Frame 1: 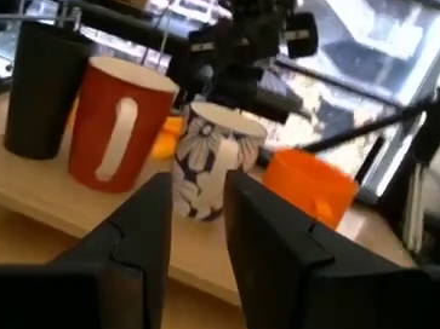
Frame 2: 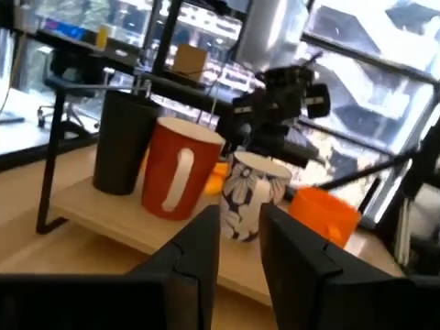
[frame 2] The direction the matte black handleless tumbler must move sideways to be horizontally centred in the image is right.
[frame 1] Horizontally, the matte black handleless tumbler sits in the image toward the left.
